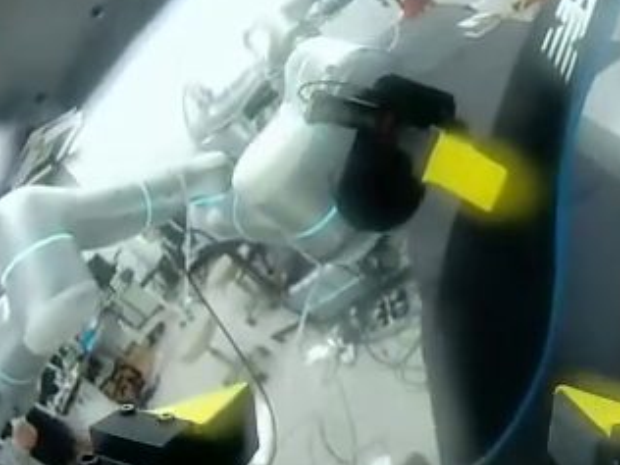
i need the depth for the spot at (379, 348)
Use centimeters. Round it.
It's 182cm away.
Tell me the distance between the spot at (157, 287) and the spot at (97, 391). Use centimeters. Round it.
approx 179cm
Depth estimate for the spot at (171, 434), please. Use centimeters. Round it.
Approximately 7cm.
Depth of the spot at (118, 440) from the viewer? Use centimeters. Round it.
Close to 7cm.
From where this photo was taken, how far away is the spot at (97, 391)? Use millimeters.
The depth is 3302mm.
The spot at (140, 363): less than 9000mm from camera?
yep
